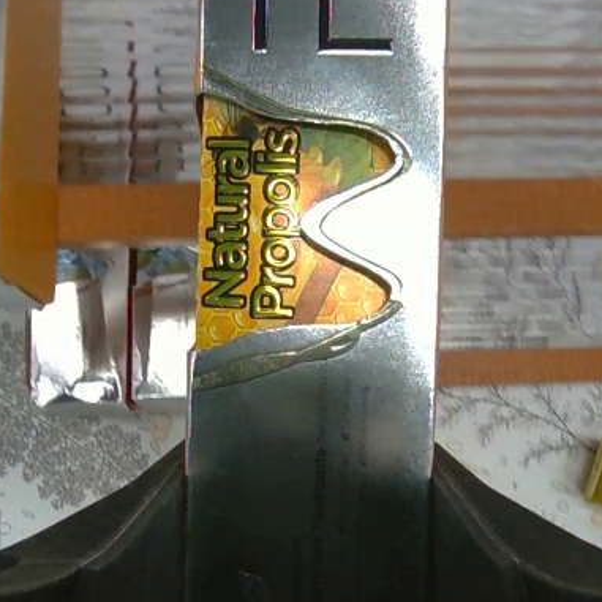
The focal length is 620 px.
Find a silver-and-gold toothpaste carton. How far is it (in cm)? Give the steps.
Pixel: (323, 78)
Edges: (199, 306), (437, 314)
Span in the image = √((437 − 199)² + (314 − 306)²) = 238 px
Physical span ≈ 4.5 cm
Depth = focal length × physical span / span in the image = 620 × 4.5 / 238 = 11.7 cm
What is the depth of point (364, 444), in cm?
11.5
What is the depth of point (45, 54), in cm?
18.7
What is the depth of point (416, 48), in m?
0.116
